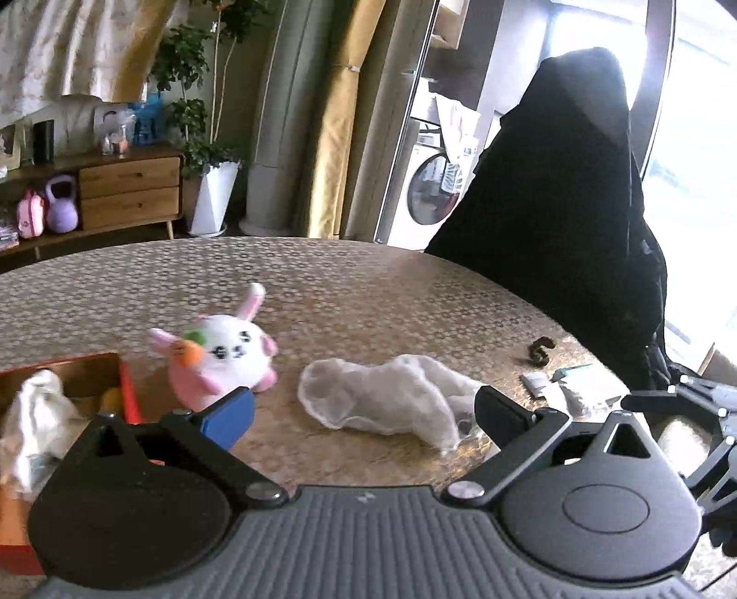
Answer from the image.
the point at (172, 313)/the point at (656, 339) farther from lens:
The point at (656, 339).
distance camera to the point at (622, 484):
0.05 meters.
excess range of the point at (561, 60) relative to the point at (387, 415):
0.30 meters.
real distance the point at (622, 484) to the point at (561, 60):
1.07 meters.
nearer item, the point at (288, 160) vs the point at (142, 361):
The point at (142, 361).
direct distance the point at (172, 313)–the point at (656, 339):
1.14 meters.
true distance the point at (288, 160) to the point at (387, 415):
1.60 meters.
